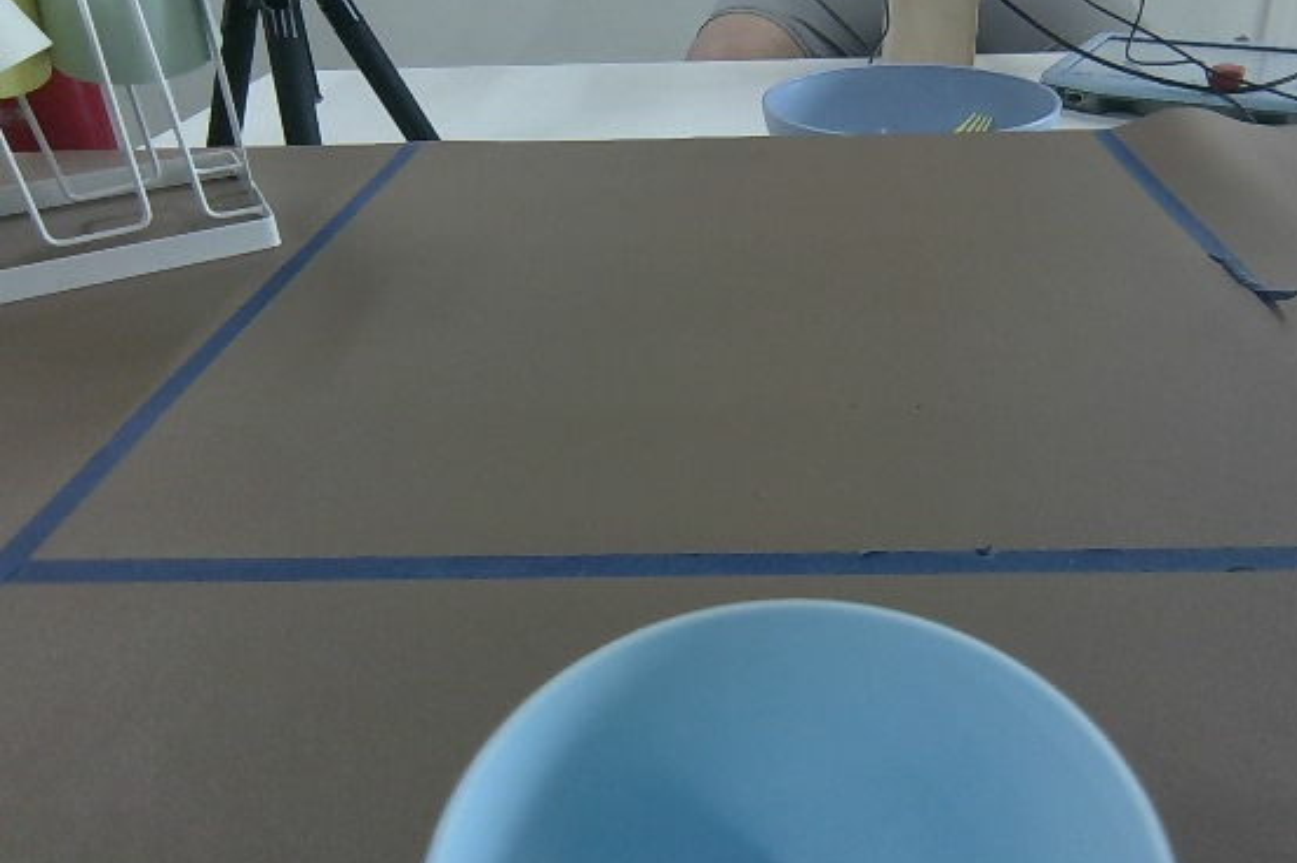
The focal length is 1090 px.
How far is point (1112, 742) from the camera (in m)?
0.237
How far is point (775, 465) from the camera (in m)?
0.335
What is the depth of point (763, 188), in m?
0.559
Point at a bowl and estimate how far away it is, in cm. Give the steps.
Location: (873, 97)
Opposite edges: (763, 102), (1056, 94)
Span in the image = sqrt((1056 - 763)**2 + (102 - 94)**2) = 293 px
Real span ~ 19.7 cm
Distance = focal length * real span / span in the image = 1090 * 19.7 / 293 = 73.3 cm
